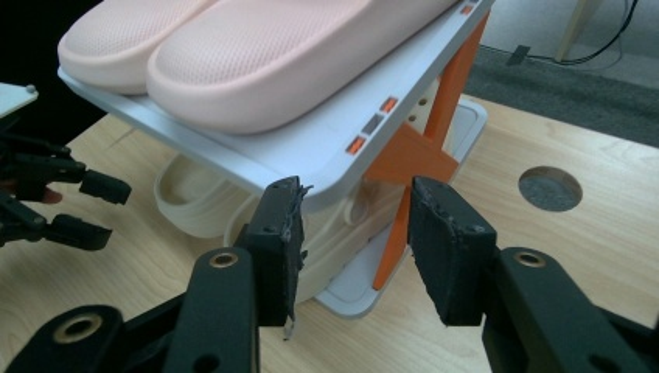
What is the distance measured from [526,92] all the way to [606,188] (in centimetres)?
113.3

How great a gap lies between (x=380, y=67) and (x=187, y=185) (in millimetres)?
229

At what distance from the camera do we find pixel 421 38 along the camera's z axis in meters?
0.179

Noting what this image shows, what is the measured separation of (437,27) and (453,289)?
0.157 metres

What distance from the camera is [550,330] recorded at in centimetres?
5.0

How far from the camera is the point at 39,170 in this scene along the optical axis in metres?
0.283

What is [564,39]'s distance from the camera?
1.296 m

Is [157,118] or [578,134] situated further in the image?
[578,134]

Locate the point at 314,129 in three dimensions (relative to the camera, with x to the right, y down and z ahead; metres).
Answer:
(-0.006, -0.025, 0.152)

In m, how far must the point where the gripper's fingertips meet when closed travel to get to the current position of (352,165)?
0.028

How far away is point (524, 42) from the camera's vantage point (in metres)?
1.403

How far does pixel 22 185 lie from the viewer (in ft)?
0.939

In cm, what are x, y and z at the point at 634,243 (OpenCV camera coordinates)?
(23.7, 4.4, 25.9)

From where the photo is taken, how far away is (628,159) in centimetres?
30.1

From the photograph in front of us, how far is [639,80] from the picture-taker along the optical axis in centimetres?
117.1

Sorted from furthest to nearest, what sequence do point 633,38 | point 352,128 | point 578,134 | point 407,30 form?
point 633,38 > point 578,134 > point 407,30 > point 352,128

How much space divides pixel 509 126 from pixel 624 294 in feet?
0.583

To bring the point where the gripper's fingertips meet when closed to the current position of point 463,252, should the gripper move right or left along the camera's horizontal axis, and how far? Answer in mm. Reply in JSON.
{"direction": "right", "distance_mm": 19}

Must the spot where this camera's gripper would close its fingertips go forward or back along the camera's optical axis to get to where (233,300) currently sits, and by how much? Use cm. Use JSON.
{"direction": "back", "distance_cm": 5.5}

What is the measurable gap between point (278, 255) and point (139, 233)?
344 millimetres

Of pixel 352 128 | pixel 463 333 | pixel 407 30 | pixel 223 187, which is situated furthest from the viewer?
pixel 223 187

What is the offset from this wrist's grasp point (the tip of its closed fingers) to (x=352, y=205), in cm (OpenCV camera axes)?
(0.7, 0.7, 12.6)

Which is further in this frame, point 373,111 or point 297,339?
point 297,339

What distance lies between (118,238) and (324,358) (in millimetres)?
254

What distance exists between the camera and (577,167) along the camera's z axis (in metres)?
0.307

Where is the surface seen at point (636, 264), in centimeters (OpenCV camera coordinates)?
(22.9, 5.9, 25.0)

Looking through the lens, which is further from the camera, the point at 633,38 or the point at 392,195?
the point at 633,38
